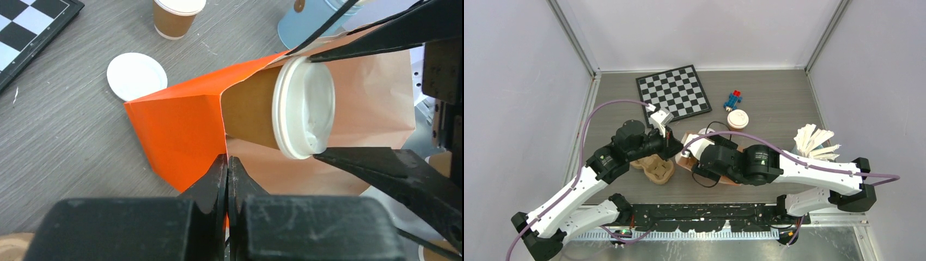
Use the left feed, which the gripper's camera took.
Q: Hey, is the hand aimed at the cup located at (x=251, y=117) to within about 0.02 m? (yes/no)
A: No.
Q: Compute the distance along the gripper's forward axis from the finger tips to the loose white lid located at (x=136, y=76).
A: 0.237 m.
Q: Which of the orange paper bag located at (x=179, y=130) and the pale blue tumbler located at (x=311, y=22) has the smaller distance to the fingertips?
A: The orange paper bag.
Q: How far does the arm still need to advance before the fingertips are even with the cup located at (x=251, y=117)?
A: 0.059 m.
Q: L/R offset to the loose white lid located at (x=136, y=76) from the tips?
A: 0.153 m left.
